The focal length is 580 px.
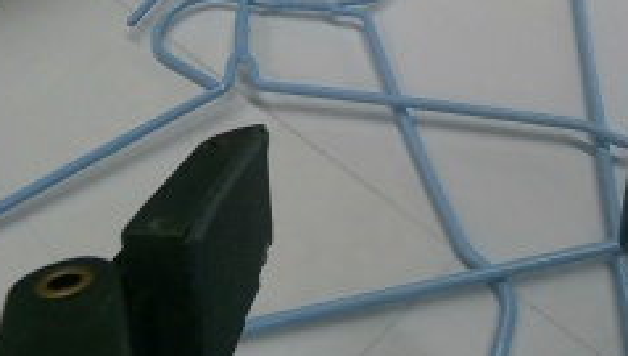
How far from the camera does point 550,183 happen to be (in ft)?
0.636

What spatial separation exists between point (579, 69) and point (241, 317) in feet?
0.633

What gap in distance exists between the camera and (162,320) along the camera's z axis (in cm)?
7.4

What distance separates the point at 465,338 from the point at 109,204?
137 millimetres

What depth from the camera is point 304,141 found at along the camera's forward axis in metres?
0.226

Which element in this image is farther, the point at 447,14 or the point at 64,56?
the point at 64,56

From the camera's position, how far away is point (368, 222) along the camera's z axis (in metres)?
0.198

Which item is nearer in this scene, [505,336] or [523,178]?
[505,336]

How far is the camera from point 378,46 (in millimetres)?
249

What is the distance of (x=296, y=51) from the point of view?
0.259 metres

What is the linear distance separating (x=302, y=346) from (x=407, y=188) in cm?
6.5

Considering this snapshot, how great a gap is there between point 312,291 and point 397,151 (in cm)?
6.2

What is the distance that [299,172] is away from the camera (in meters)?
0.217

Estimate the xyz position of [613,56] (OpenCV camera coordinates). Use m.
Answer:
(0.126, -0.051, 0.224)

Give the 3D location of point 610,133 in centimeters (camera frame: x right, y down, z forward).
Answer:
(10.9, -1.6, 19.8)

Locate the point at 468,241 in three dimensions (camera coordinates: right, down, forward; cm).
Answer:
(5.1, 2.1, 18.6)

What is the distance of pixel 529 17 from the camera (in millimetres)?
247

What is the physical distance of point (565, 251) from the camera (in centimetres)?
17.6

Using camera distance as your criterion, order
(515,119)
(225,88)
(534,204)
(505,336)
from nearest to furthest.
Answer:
1. (505,336)
2. (534,204)
3. (515,119)
4. (225,88)

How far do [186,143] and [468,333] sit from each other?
0.131 meters

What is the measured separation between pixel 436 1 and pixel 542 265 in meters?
0.144

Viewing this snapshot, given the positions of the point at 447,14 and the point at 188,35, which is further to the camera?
the point at 188,35

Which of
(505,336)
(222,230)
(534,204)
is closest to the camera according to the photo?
(222,230)
